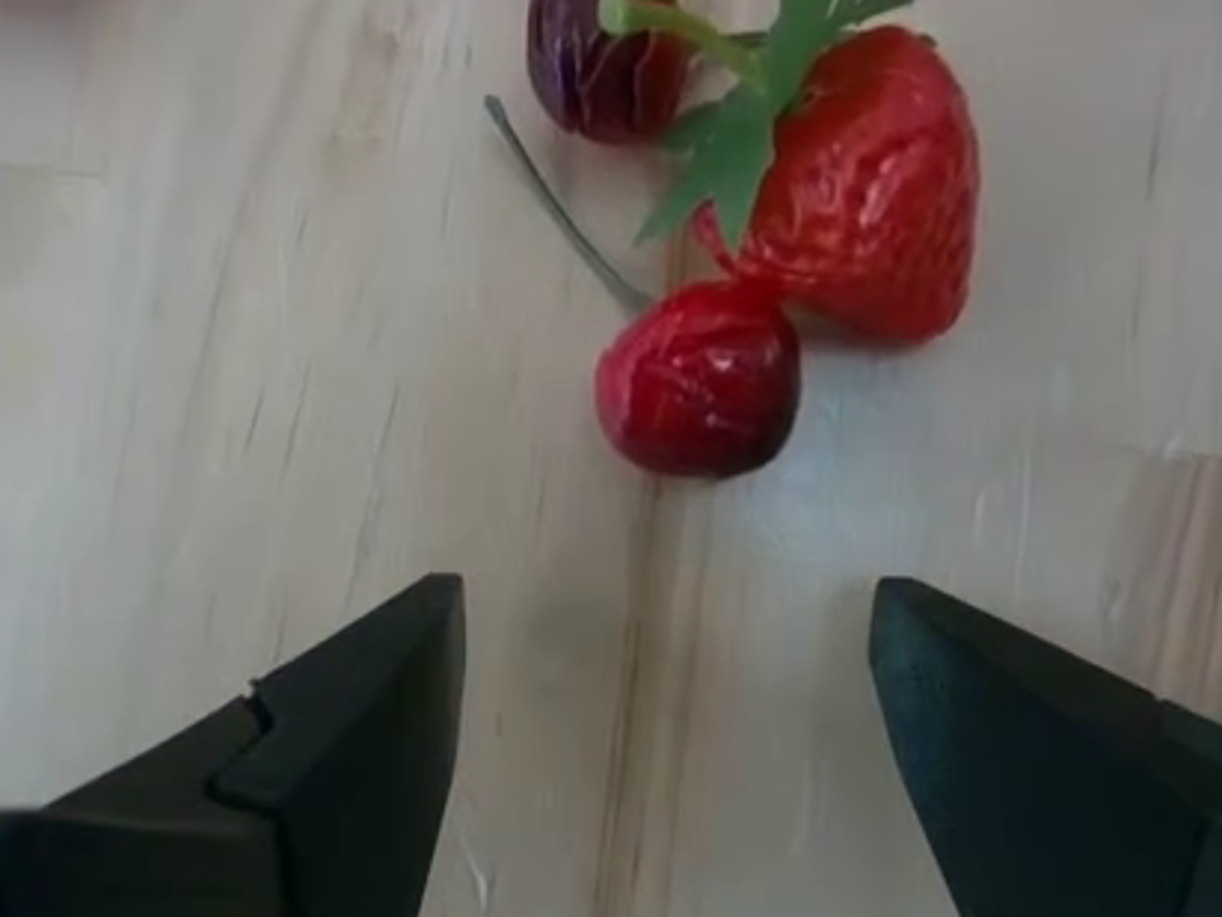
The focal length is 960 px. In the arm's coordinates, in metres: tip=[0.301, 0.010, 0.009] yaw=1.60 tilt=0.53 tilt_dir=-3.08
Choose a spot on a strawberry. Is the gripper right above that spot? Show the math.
Strawberry: at (873, 179)
Where the gripper would land: (668, 617)
Error right in the image ≈ 0.020 m
Error up in the image ≈ 0.042 m
Image right, in the arm's axes = (cos(yaw), sin(yaw)) = (cos(1.60), sin(1.60)) = (-0.029, 1.000)
Image up, in the arm's axes = (-sin(yaw), cos(yaw)) = (-1.000, -0.029)
Move = error right × image right + error up × image up = 0.020 × (-0.029, 1.000) + 0.042 × (-1.000, -0.029) = (-0.043, 0.019) m
Goal = tip + move = (0.301, 0.010) + (-0.043, 0.019) = (0.258, 0.029) m
Distance to move = √((-0.043)² + 0.019²) = 0.047 m
Lined up (within 0.02 m)? 0.047 ≥ 0.02, so no
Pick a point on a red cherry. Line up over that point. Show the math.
Red cherry: at (701, 378)
Where the gripper would land: (668, 617)
Error right in the image ≈ 0.004 m
Error up in the image ≈ 0.025 m
Image right, in the arm's axes = (cos(yaw), sin(yaw)) = (cos(1.60), sin(1.60)) = (-0.029, 1.000)
Image up, in the arm's axes = (-sin(yaw), cos(yaw)) = (-1.000, -0.029)
Move = error right × image right + error up × image up = 0.004 × (-0.029, 1.000) + 0.025 × (-1.000, -0.029) = (-0.025, 0.003) m
Goal = tip + move = (0.301, 0.010) + (-0.025, 0.003) = (0.276, 0.013) m
Distance to move = √((-0.025)² + 0.003²) = 0.025 m
Lined up before the move (within 0.02 m)? 0.025 ≥ 0.02, so no
